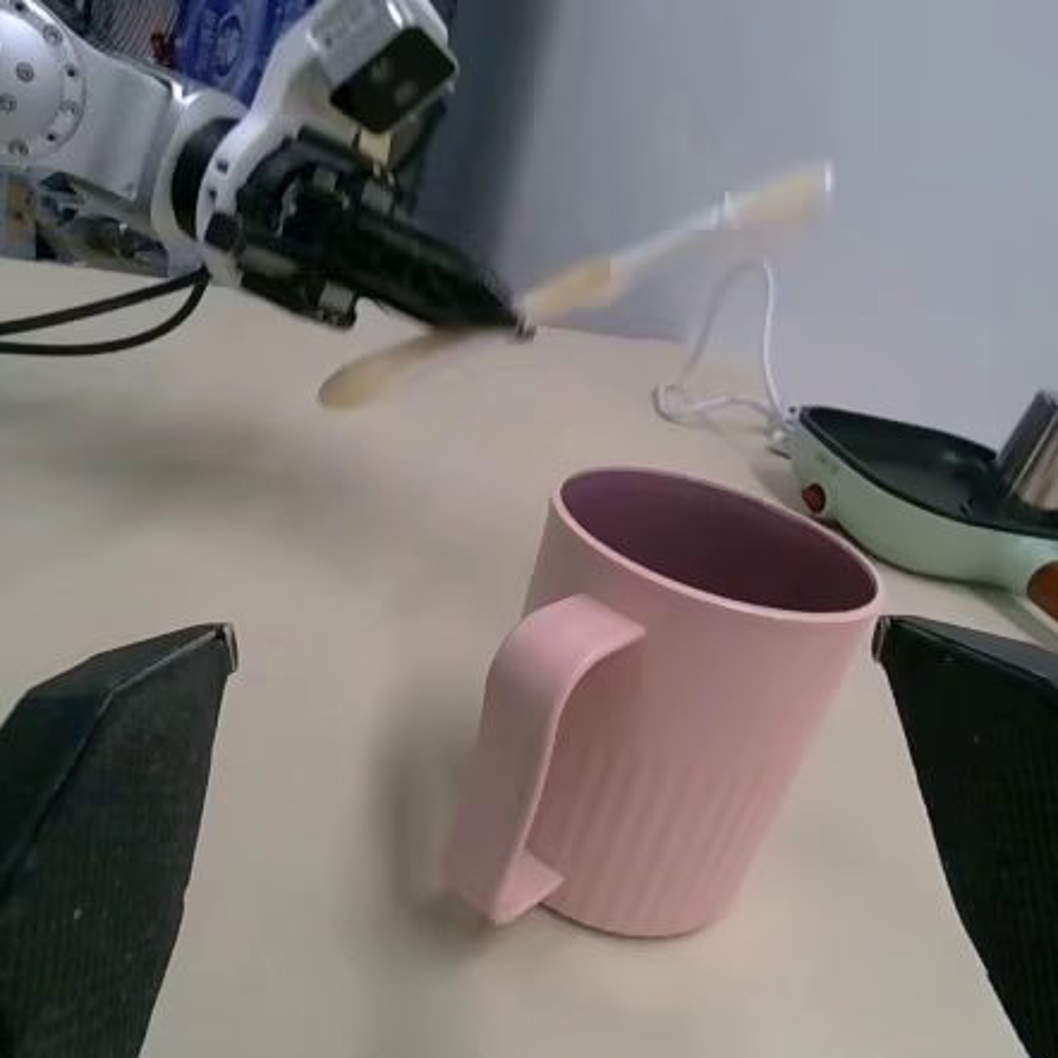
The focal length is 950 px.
How big is the mug along its longest side? In cm, please. A rough figure will do. Say it as you would aloud.
Answer:
Twelve centimetres.
